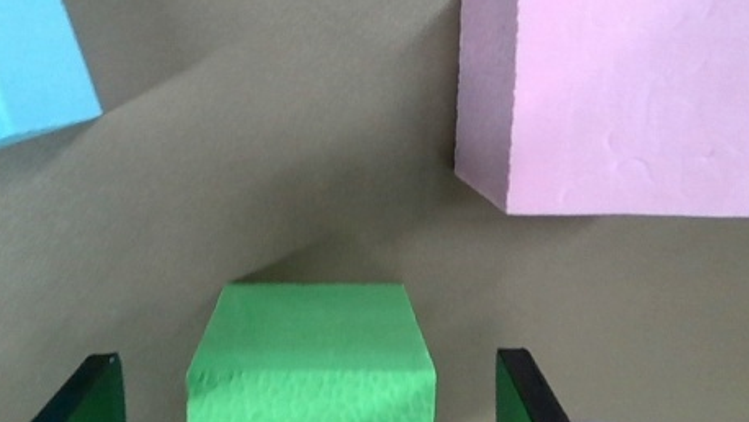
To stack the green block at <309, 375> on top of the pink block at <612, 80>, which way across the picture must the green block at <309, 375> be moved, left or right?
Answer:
right
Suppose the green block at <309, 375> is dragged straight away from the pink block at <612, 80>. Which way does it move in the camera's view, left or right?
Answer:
left
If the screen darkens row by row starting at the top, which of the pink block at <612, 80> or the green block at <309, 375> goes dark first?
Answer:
the pink block
